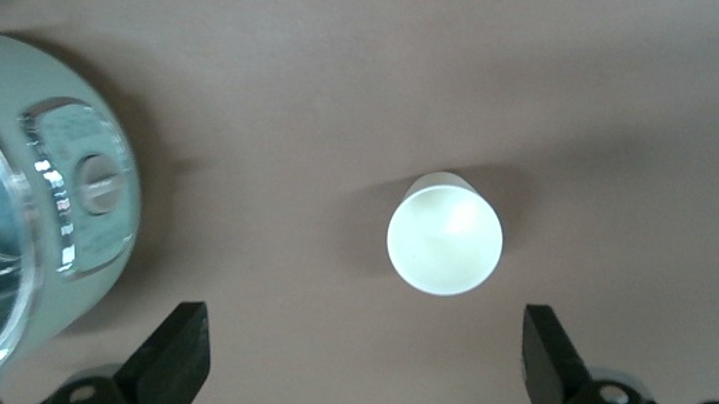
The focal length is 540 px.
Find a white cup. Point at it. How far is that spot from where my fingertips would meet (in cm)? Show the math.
Where the fingertips would meet: at (365, 333), depth ≈ 16.4 cm
White cup: at (439, 236), depth ≈ 35.9 cm
Forward = object depth - fingertip depth = 35.9 - 16.4 = 19.5 cm
Right of the fingertips ≈ 3.7 cm
Down from the fingertips ≈ 0.8 cm
Total distance = √(forward² + right² + down²) = √(19.5² + 3.7² + 0.8²) = 19.9 cm
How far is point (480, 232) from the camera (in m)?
0.36
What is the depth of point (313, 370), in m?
0.47
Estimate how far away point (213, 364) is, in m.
0.47
